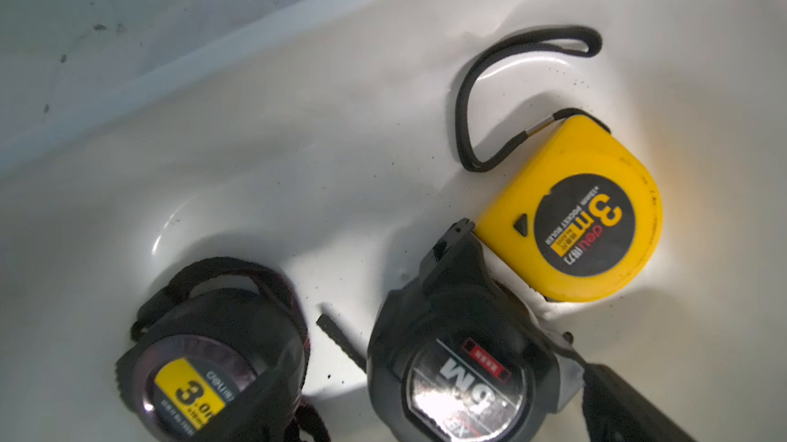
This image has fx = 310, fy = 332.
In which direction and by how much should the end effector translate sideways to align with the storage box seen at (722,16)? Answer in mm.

74 mm to the right

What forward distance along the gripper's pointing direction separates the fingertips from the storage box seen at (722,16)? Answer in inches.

1.1 in

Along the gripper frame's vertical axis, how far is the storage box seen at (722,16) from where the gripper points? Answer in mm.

90 mm up

